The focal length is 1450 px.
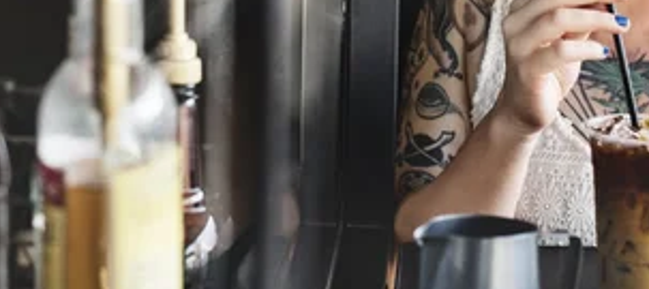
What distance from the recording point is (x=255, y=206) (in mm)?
847

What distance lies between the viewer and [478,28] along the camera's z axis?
194cm

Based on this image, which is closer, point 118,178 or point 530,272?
point 118,178

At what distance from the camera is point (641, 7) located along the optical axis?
6.33ft

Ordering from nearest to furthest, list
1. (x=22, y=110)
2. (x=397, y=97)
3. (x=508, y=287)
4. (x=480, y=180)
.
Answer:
1. (x=22, y=110)
2. (x=508, y=287)
3. (x=480, y=180)
4. (x=397, y=97)

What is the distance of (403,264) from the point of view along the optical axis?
1.50m

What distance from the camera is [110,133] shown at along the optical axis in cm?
51

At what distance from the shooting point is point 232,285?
0.78 meters

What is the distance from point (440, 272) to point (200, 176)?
17.2 inches

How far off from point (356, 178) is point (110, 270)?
1.60 metres

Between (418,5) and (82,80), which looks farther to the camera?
(418,5)

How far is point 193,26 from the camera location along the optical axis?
0.66 meters

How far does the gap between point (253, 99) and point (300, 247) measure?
471 mm

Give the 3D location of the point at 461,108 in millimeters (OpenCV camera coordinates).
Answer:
(181, -48, 1918)

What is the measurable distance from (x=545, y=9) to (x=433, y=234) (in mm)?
401

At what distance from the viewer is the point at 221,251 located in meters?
0.76

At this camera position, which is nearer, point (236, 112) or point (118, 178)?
point (118, 178)

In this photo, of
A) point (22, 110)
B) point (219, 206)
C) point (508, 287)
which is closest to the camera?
point (22, 110)

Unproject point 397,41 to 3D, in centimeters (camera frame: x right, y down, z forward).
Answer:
(10, -15, 207)

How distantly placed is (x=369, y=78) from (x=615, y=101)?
1.26 feet

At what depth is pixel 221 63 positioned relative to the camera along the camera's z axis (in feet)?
2.38

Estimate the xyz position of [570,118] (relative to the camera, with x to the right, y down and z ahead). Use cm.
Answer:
(32, -3, 187)

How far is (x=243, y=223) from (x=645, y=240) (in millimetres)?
591
